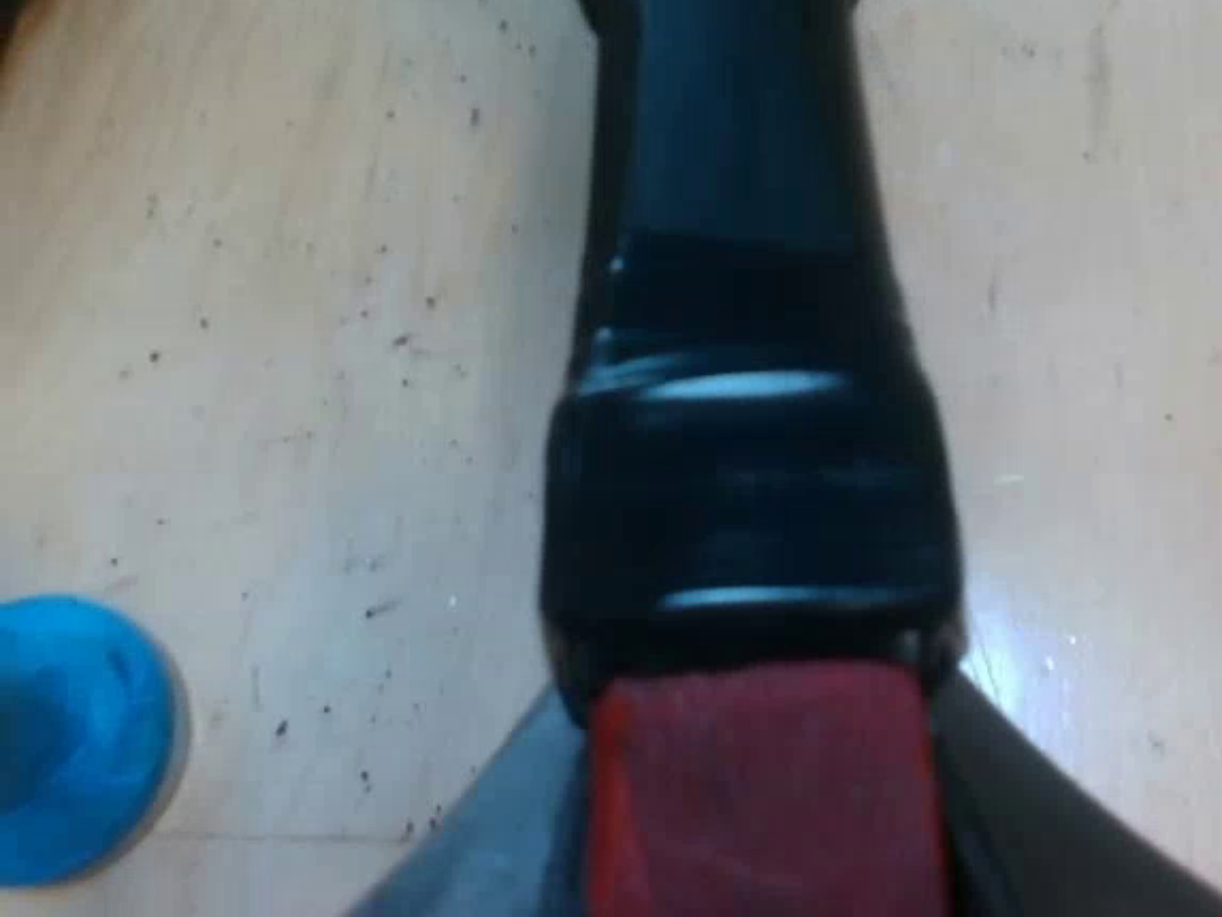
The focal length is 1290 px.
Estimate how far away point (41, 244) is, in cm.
27.3
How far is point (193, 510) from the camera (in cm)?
25.1
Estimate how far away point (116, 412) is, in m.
0.259
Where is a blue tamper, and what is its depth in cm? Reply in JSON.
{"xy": [75, 736], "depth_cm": 21.9}
